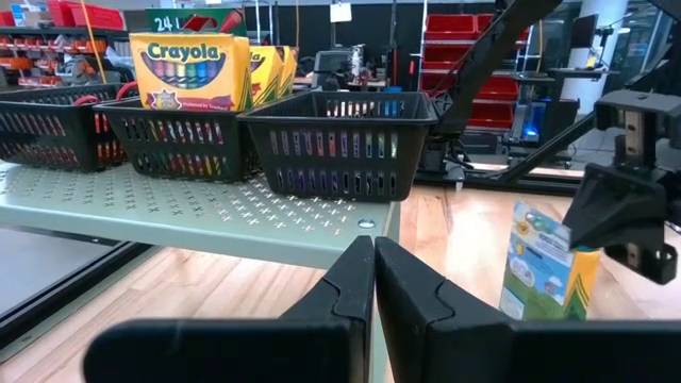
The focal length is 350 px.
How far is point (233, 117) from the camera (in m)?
0.215
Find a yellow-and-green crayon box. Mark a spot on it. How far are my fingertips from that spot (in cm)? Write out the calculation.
Where the fingertips would meet: pixel (375, 255), depth ≈ 11.0 cm
Yellow-and-green crayon box: pixel (193, 68), depth ≈ 22.8 cm
Ahead = object depth − fingertip depth = 22.8 − 11.0 = 11.8 cm
Right of the fingertips ≈ -11.0 cm
Down from the fingertips ≈ -10.3 cm
Straight-line distance = √(ahead² + right² + down²) = √(11.8² + (-11.0)² + (-10.3)²) = 19.1 cm
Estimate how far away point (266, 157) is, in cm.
20.9
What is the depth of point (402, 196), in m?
0.210
